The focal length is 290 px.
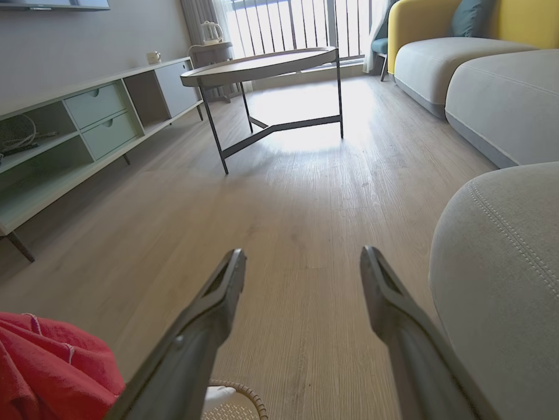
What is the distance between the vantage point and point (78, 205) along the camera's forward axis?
154.0 cm

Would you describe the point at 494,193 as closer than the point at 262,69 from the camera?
Yes

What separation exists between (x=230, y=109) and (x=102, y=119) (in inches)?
54.82

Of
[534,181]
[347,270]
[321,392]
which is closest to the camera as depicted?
[534,181]

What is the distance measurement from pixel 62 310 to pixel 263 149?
1185mm

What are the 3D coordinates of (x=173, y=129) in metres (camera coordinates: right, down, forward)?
(-0.892, -0.687, 2.516)

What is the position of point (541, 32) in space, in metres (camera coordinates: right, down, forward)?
(1.337, -0.905, 1.323)

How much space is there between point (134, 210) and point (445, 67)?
5.508ft

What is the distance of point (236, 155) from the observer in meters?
1.703

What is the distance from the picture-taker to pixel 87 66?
1871 mm

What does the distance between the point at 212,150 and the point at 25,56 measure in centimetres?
103.0

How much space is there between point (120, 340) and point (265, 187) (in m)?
0.774

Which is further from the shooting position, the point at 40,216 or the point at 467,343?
the point at 40,216

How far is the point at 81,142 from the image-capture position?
1415 mm

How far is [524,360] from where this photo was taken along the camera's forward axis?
25.8 cm

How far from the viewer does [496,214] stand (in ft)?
1.136

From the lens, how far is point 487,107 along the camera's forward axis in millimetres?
1002

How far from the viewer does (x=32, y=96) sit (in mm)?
1386

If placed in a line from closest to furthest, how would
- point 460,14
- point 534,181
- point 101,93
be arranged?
point 534,181 < point 101,93 < point 460,14

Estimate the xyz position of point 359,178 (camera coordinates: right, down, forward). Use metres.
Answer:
(0.339, -0.131, 1.191)

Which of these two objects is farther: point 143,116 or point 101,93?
point 143,116

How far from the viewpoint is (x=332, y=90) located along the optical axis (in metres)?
2.645

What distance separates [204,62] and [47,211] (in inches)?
84.19
